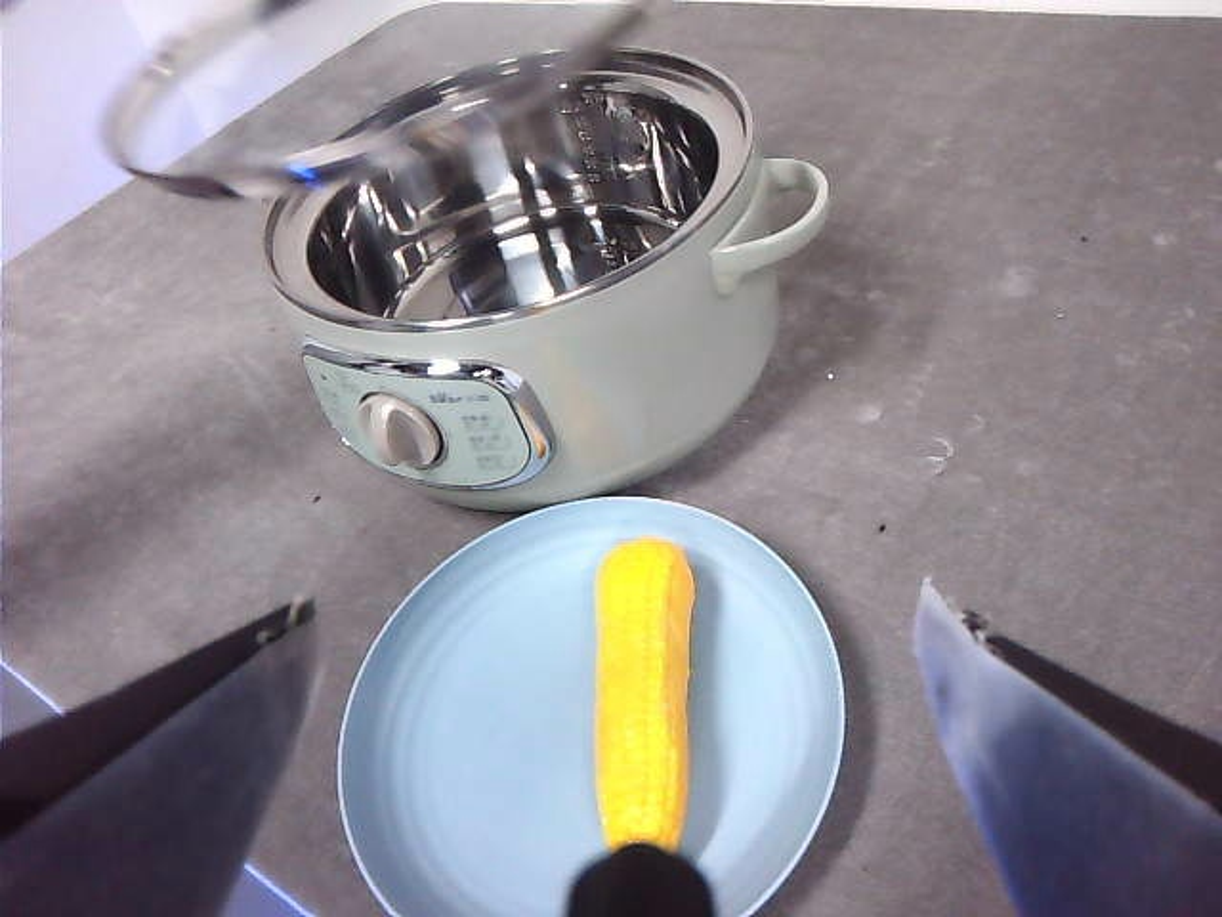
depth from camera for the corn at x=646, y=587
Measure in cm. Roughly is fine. I'd estimate 35 cm.
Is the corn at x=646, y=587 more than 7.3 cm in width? No.
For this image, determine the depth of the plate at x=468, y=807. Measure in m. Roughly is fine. Around 0.34 m.
